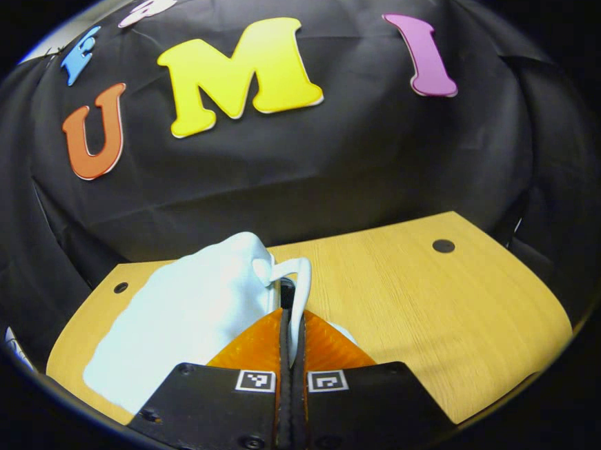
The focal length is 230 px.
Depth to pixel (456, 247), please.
Approximately 393mm
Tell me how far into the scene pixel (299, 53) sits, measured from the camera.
Approximately 320mm
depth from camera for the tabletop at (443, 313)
Approximately 269mm
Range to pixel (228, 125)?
Approximately 395mm
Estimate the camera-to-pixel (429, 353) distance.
Approximately 215mm
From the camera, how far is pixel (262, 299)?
Approximately 169mm
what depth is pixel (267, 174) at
Approximately 448mm
